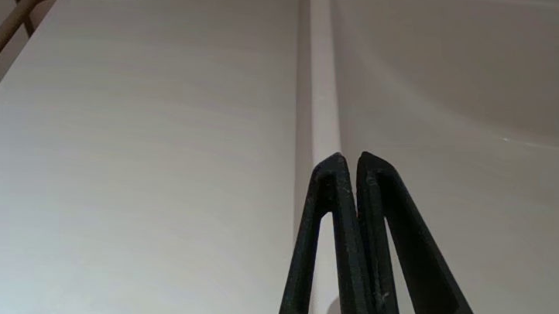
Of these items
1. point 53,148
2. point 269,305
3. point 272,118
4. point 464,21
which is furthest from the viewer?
point 464,21

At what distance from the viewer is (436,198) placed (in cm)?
40.4

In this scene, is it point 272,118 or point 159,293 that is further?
point 272,118

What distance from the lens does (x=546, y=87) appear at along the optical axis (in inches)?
17.76

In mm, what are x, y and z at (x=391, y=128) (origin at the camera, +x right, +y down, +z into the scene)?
(98, -24, 437)

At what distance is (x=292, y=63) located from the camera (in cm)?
43.1

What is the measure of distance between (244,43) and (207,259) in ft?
0.750

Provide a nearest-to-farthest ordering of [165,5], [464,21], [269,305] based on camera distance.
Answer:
[269,305] → [464,21] → [165,5]

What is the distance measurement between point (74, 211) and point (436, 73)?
32.0 centimetres

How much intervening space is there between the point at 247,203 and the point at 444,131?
230mm

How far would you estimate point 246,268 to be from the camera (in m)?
0.280

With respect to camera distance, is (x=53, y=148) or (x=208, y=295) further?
(x=53, y=148)

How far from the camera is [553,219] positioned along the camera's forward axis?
15.90 inches

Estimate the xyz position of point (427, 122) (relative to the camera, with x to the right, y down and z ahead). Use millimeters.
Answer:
(136, -31, 458)

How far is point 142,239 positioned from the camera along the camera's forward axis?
0.956 ft

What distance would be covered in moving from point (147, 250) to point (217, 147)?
0.311ft

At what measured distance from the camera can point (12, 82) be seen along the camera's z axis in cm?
38.7

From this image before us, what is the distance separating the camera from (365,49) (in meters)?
0.439

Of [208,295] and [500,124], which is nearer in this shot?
[208,295]

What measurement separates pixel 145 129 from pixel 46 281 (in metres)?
0.130

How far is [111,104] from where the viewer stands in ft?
1.240

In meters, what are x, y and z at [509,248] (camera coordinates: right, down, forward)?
(0.179, 0.072, 0.376)

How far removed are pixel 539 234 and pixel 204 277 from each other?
0.906 ft
